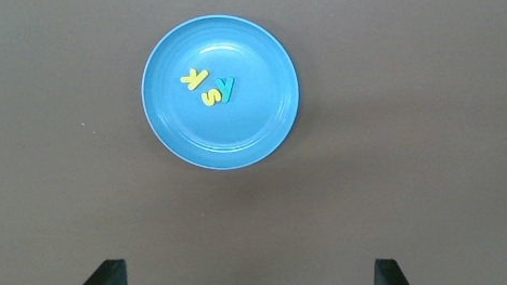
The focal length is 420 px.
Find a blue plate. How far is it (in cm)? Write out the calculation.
Pixel: (242, 132)
Edge pixels: (141, 92), (299, 92)
Apparent size = 299 - 141 = 158 px
True size: about 19.9 cm
Distance from the camera = focal length * true size / apparent size = 420 * 19.9 / 158 = 52.9 cm
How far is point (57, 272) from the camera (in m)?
0.601
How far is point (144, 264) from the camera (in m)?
0.601
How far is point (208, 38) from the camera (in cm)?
53.2
